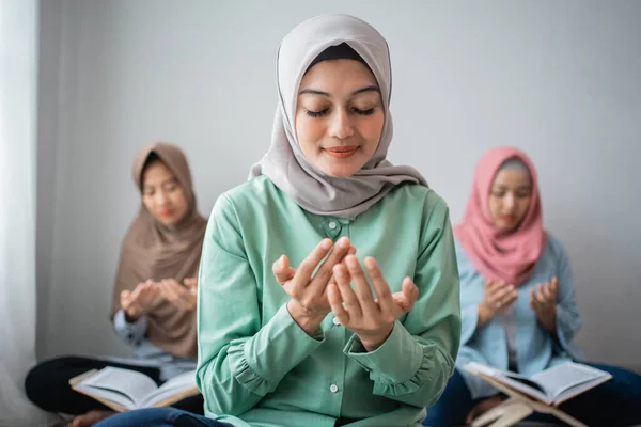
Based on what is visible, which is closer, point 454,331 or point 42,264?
point 454,331

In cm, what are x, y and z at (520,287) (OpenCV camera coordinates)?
(73, 27, 241)

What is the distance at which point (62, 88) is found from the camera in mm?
2697

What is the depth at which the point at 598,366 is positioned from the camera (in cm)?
221

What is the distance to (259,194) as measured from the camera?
1.02 metres

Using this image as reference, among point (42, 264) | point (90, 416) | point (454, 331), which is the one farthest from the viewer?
point (42, 264)

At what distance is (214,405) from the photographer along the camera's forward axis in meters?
0.94

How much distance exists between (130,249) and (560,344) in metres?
1.56

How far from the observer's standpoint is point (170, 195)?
7.64 ft

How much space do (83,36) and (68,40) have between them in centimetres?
6

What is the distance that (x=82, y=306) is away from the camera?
9.03ft

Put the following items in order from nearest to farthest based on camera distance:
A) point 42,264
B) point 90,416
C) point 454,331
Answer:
point 454,331, point 90,416, point 42,264

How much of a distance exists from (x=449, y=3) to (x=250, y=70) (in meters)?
0.88

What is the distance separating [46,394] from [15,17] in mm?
1223

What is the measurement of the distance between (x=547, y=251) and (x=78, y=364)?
172 cm

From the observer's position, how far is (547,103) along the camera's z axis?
2771 mm

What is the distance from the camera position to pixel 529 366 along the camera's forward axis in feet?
7.36

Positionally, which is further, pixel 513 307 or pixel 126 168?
pixel 126 168

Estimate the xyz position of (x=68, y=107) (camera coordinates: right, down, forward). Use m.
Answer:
(-1.03, -0.44, 2.71)

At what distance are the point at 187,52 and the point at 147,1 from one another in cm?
26

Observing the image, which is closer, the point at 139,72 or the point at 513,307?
the point at 513,307

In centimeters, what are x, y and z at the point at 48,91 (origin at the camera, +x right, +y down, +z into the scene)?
(-108, -48, 262)

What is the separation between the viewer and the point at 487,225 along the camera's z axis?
96.9 inches
